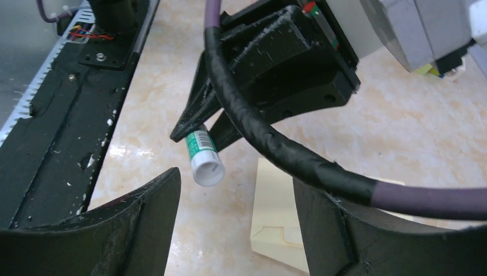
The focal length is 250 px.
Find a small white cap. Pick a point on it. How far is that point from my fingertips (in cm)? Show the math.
Where the fingertips would meet: pixel (237, 174), depth ≈ 14.9 cm
Small white cap: pixel (207, 165), depth ≈ 15.0 cm
Ahead = object depth - fingertip depth = 15.0 - 14.9 = 0.1 cm
Right of the fingertips ≈ -1.8 cm
Down from the fingertips ≈ -0.5 cm
Straight-line distance = √(ahead² + right² + down²) = √(0.1² + (-1.8)² + (-0.5)²) = 1.9 cm
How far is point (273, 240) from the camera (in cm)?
29.7
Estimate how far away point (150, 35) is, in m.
0.450
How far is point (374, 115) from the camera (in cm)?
42.6
